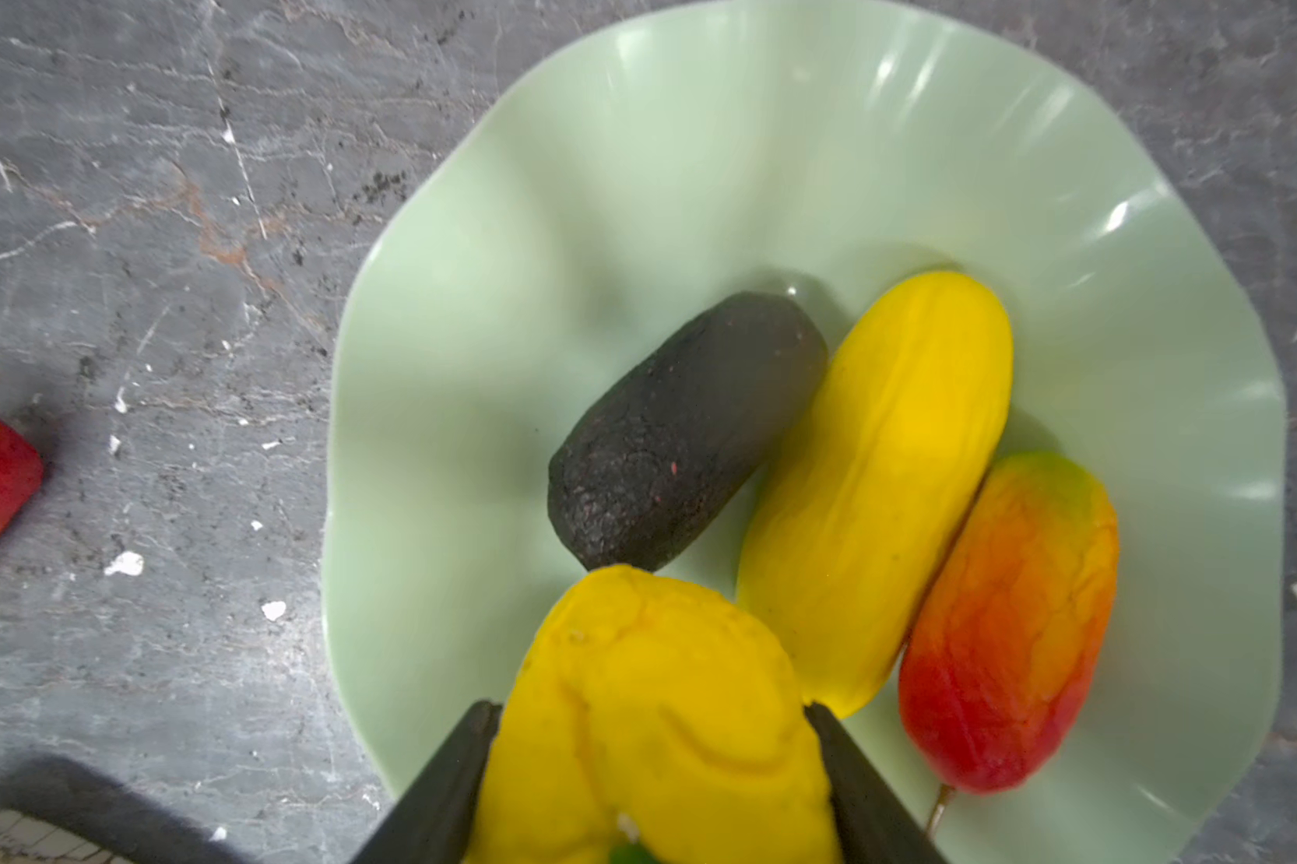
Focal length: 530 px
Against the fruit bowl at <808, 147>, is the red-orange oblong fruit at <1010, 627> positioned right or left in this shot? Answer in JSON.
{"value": "right"}
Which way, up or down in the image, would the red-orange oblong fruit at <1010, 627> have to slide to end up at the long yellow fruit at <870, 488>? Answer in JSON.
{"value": "up"}
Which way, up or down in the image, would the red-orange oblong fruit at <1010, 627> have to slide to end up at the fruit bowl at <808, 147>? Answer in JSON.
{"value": "up"}
